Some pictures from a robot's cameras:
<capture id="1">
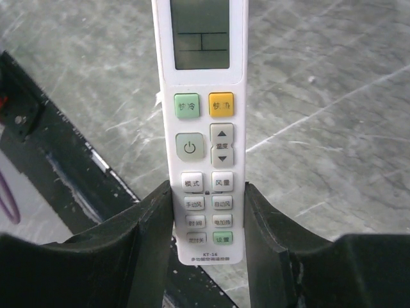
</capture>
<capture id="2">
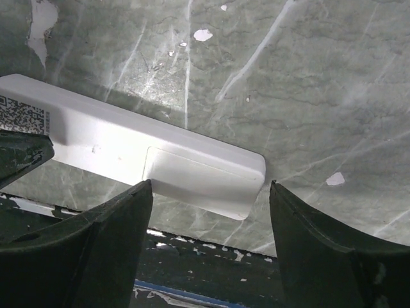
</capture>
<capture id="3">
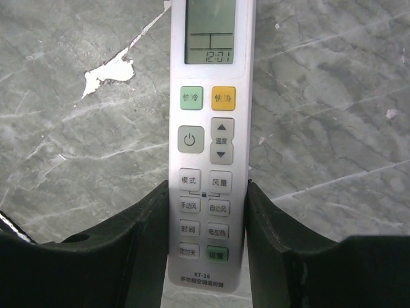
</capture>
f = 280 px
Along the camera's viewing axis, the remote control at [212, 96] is 4.6 inches out.
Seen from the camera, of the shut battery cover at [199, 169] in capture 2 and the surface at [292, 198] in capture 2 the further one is the shut battery cover at [199, 169] in capture 2.
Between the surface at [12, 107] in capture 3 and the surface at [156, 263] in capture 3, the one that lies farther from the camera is the surface at [12, 107] in capture 3.
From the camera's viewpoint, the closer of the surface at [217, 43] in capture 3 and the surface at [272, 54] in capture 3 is the surface at [217, 43] in capture 3.
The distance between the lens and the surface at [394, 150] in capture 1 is 8.6 inches.
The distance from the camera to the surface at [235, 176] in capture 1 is 5.0 inches.
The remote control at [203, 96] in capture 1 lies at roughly 4.5 inches from the camera.
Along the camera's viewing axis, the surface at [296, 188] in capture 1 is 10.1 inches out.
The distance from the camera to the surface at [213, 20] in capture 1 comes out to 4.0 inches.
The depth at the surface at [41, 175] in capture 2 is 7.7 inches.
